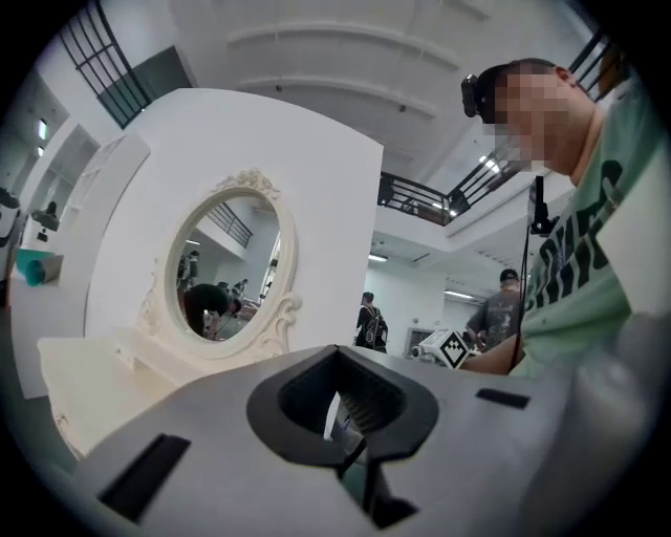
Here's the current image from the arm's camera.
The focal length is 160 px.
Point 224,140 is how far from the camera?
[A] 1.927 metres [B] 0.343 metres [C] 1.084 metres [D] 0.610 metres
D
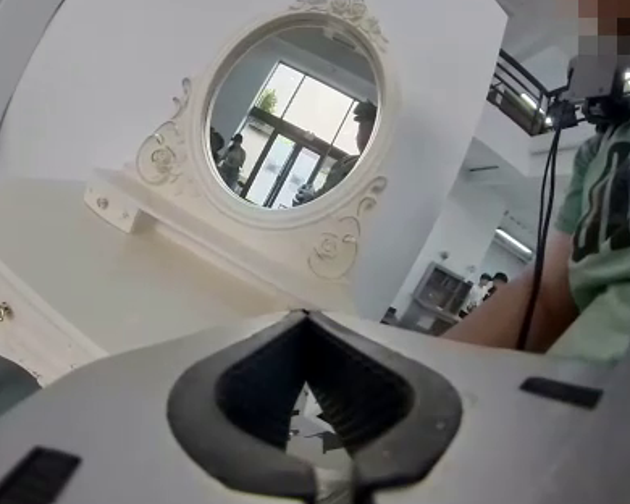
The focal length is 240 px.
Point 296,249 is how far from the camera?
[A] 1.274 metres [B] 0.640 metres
B
